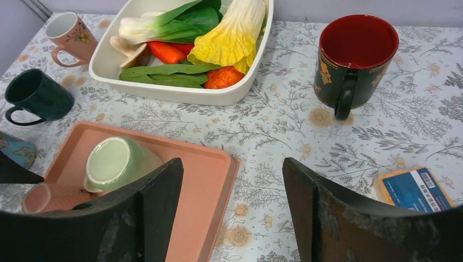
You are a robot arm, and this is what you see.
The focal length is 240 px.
Prompt: Gripper's leading side when heading for the dark mug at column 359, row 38, camera view: left or right?
Response: Right

Prompt: If a tag for the gripper must sit beside it facing the dark mug, should it go on the gripper's right or left side?
Response: Right

